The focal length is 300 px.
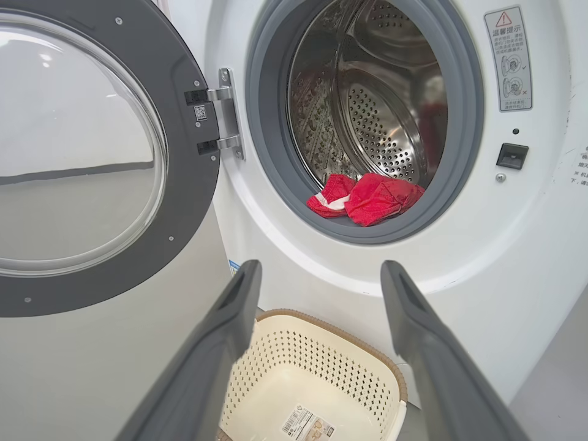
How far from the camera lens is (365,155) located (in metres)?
0.795

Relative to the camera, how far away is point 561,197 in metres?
0.237

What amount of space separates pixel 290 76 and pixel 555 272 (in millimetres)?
441

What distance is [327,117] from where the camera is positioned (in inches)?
30.12

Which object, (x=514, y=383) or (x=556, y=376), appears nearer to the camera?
(x=514, y=383)

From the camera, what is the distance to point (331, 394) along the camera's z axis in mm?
536

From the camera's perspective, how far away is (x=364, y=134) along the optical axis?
777mm

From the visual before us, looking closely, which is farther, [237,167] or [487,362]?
[237,167]

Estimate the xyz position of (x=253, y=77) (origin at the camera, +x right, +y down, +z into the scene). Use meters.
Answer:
(-0.058, -0.201, 0.442)

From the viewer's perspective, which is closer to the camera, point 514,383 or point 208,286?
point 514,383

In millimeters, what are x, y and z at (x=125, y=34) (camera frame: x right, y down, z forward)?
(-201, -222, 379)

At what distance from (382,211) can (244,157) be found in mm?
252

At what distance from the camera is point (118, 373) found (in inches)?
24.21

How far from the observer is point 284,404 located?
1.749ft

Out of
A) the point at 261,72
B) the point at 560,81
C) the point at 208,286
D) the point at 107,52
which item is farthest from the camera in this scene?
the point at 208,286

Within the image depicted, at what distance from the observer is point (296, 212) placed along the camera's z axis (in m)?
0.500

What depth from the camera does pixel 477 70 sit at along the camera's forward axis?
0.263 metres

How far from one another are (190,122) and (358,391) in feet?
1.721

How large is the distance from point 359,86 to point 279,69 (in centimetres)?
34.0

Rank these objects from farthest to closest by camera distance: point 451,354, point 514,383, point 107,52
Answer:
1. point 107,52
2. point 514,383
3. point 451,354

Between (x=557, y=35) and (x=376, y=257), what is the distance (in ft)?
0.968

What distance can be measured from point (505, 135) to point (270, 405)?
0.552 meters

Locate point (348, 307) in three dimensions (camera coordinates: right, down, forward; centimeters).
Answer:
(8.8, 14.4, 48.4)
